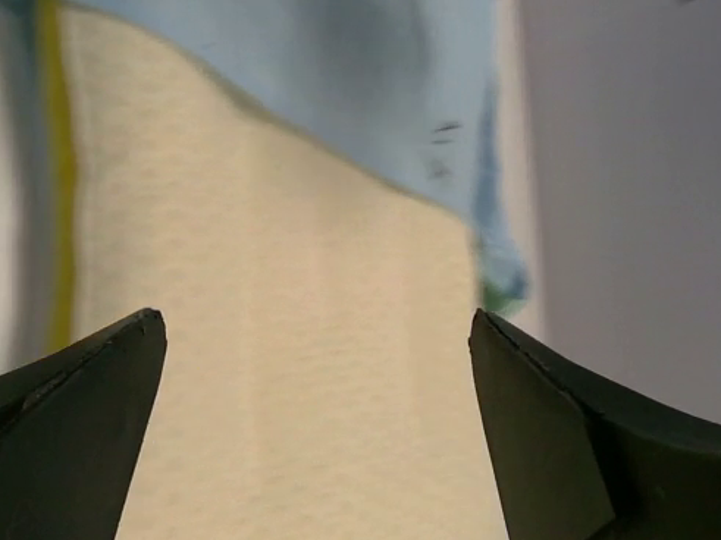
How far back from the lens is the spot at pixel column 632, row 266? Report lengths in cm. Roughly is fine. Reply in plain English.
The estimated depth of the spot at pixel column 632, row 266 from the camera is 59 centimeters.

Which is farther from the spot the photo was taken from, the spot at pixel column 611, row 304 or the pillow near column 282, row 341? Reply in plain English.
Of the spot at pixel column 611, row 304 and the pillow near column 282, row 341, the one with the larger depth is the spot at pixel column 611, row 304.

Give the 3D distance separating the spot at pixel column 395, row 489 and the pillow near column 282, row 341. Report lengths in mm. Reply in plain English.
The segment joining the spot at pixel column 395, row 489 and the pillow near column 282, row 341 has a length of 126 millimeters.

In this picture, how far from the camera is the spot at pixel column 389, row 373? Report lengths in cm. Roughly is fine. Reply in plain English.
Looking through the camera, the spot at pixel column 389, row 373 is about 39 centimeters away.

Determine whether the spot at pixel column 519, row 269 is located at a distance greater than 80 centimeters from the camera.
No

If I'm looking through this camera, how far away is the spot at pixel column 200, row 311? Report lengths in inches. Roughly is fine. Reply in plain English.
Along the camera's viewing axis, the spot at pixel column 200, row 311 is 12 inches out.

